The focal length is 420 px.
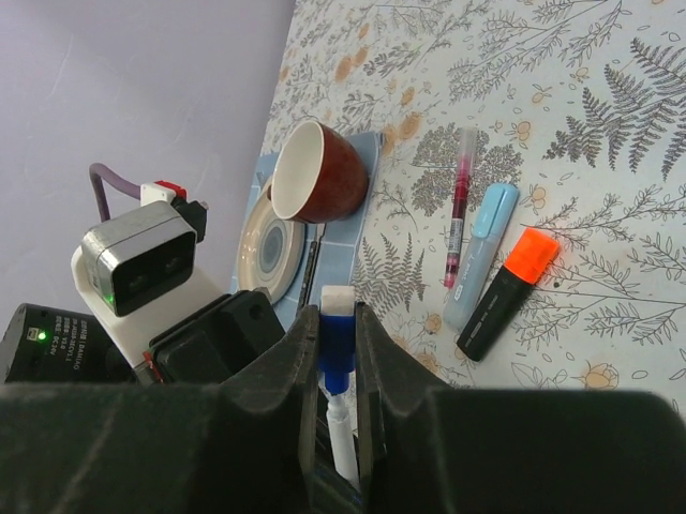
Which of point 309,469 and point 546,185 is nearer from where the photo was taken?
point 309,469

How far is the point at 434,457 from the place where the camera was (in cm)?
3.7

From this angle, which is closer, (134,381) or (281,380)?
(281,380)

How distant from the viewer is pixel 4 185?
61.7 cm

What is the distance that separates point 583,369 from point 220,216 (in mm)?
678

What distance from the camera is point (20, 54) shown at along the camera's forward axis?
0.612 m

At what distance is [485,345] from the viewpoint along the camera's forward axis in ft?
1.018

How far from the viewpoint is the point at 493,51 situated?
37.0 cm

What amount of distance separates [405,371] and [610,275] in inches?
9.00

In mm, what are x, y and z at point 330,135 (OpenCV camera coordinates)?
(-13, -130, 434)

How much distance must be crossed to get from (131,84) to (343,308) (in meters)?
0.726

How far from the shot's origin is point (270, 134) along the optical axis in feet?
2.509

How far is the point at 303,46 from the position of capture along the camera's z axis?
72.4 cm

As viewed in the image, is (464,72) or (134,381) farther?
(464,72)

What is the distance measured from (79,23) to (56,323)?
634 mm

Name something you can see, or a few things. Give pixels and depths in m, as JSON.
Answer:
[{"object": "thin pink pen", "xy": [458, 203], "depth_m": 0.359}, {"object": "dark blue pen cap", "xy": [336, 333], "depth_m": 0.140}, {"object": "light blue pen", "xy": [479, 254], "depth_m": 0.324}]

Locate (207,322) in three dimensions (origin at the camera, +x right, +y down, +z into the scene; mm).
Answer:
(-66, 29, 203)

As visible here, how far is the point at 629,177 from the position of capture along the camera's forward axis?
0.260 metres
